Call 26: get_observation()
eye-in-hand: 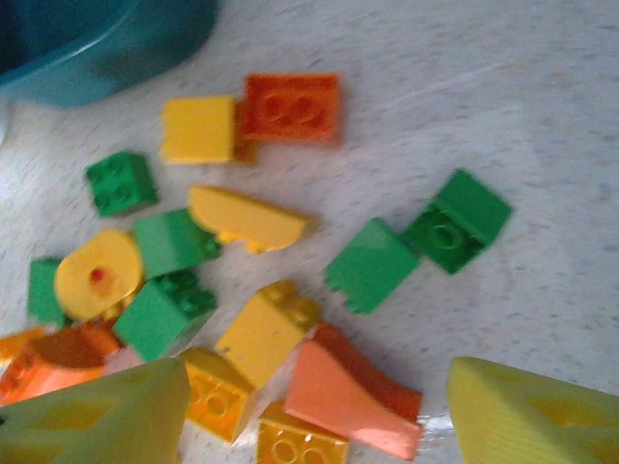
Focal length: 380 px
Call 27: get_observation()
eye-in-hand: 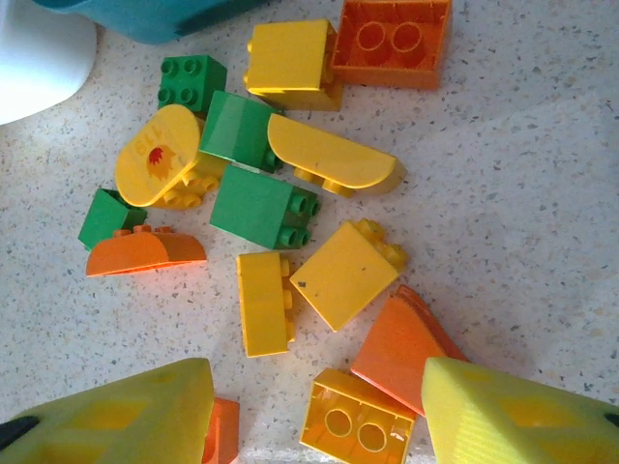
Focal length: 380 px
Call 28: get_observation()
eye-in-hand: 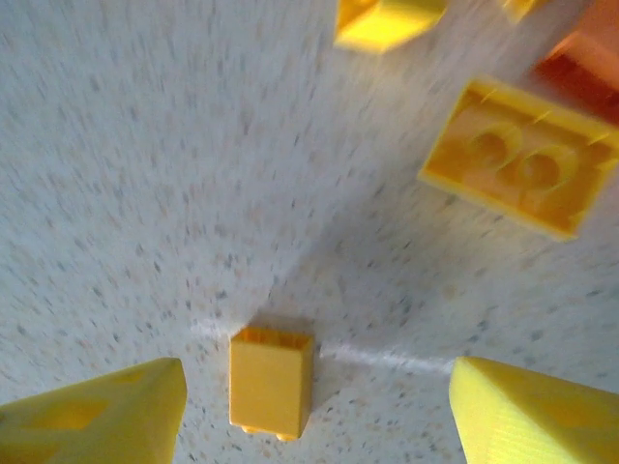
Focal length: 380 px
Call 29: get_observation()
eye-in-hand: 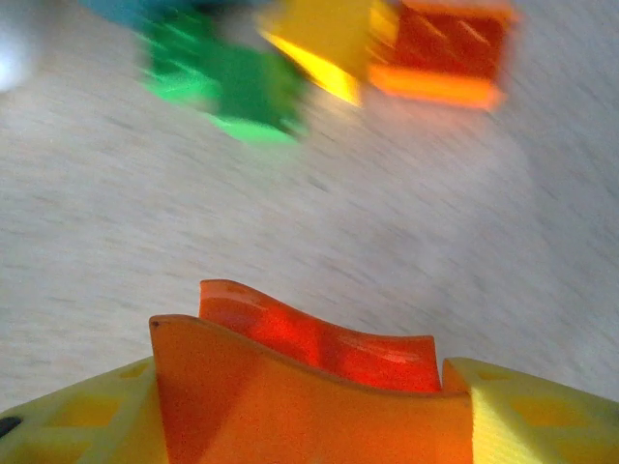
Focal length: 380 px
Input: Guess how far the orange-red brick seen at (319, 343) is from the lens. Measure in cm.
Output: 9.9
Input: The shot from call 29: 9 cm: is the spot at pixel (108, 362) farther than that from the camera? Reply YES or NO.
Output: YES
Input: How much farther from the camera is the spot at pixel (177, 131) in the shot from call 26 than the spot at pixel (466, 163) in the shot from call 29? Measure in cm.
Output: 2.7
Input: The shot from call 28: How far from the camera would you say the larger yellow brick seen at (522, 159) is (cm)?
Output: 11.0
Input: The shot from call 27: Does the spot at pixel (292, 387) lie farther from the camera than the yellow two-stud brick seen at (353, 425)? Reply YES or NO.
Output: YES
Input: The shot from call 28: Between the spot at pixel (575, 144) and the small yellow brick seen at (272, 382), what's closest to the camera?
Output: spot at pixel (575, 144)
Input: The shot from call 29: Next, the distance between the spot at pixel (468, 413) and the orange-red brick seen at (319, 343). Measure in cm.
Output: 4.1
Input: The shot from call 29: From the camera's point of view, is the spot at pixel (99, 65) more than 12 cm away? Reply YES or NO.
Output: YES
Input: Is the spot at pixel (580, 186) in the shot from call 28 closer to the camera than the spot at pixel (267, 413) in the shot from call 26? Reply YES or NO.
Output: YES
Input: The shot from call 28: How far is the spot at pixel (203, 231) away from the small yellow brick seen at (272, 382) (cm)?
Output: 6.9
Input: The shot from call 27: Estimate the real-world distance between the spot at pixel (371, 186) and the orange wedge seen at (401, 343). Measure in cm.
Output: 6.6
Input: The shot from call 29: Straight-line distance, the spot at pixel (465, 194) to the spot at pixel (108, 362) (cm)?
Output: 19.2
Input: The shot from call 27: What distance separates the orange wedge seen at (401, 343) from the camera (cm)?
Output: 15.2
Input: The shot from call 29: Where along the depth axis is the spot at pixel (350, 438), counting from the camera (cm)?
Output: 8.5
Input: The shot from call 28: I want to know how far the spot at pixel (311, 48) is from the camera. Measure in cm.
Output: 14.2
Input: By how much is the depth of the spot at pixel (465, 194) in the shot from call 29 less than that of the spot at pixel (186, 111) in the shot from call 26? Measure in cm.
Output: 2.5
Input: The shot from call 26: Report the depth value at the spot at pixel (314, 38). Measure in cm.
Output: 20.0
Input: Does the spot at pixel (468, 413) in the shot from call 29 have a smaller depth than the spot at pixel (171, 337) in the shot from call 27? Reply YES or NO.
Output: YES
